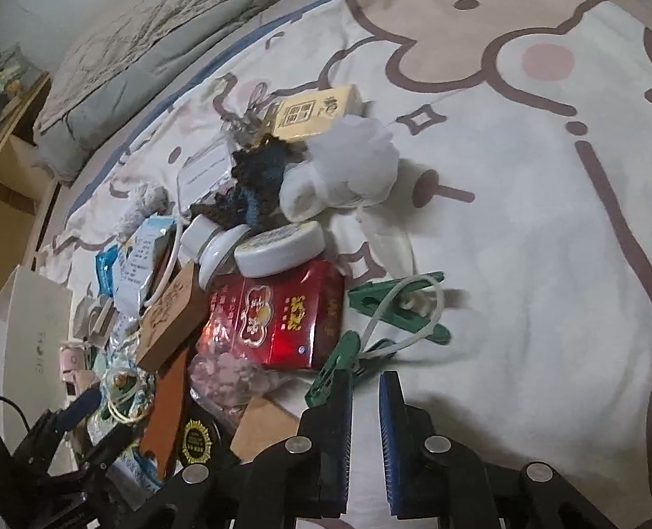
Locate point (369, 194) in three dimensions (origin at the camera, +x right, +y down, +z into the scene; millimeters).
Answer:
(21, -35, 163)

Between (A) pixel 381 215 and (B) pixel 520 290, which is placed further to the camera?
(A) pixel 381 215

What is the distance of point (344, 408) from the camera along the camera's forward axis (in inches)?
3.57

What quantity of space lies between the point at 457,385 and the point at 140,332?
9.73 inches

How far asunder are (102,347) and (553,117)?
40.7 centimetres

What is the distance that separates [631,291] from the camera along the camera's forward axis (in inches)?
3.96

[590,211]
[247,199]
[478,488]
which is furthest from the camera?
[247,199]

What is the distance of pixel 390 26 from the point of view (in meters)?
0.256

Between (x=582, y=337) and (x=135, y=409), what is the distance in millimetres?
279

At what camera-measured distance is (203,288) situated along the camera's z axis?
0.196 m

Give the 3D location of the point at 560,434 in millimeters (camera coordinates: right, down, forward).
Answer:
(95, 68, 98)

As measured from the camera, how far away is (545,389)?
0.110 meters

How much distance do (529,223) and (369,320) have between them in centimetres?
9.4

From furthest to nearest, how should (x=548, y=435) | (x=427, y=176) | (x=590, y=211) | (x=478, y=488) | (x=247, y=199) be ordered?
(x=247, y=199)
(x=427, y=176)
(x=590, y=211)
(x=548, y=435)
(x=478, y=488)

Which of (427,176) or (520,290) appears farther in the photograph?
(427,176)

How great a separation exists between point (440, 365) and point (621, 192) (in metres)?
0.129

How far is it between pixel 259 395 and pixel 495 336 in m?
0.124

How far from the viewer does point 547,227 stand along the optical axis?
132 millimetres

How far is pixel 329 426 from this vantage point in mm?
82

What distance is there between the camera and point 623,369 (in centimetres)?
9.2

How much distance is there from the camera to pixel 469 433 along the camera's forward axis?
12.0 centimetres

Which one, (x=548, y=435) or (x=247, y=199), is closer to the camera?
(x=548, y=435)

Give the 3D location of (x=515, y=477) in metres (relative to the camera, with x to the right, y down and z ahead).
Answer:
(0.043, 0.049, 0.057)
